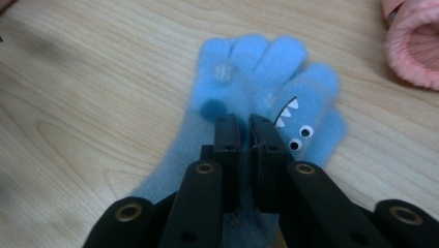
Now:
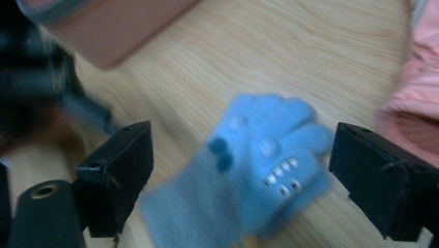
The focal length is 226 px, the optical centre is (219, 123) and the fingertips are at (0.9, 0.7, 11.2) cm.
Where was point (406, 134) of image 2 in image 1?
[417, 55]
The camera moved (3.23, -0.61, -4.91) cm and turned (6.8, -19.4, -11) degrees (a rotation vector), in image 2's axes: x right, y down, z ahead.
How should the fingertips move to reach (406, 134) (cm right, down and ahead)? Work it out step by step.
In image 1: (417, 55)
Lens distortion: small
With the camera's turn undone = (417, 55) rotated by (-6.8, 19.4, 11) degrees = (625, 123)
Parallax in x = 625 − 406 = 219 px
Pixels from centre = 625 − 219 = 406 px
Depth = (focal length × move right − pixels from centre × move ahead) / parallax = (226 × 3.23 − 406 × (-4.91)) / 219 = (729.98 − (-1993.46)) / 219 = 2723.44 / 219 = 12.4 cm
Right of the camera = (x − centre x) × depth / focal length = (406 − 219) × 12.4 / 226 = 10.3 cm
Down from the camera = (y − centre y) × depth / focal length = (134 − 123) × 12.4 / 226 = 0.6 cm
From the fingertips = (right, down, depth) − fingertips = (10.3, 0.6, 12.4) − (0.9, 0.7, 11.2) = (9.4, -0.1, 1.2) cm
Between the fingers? no
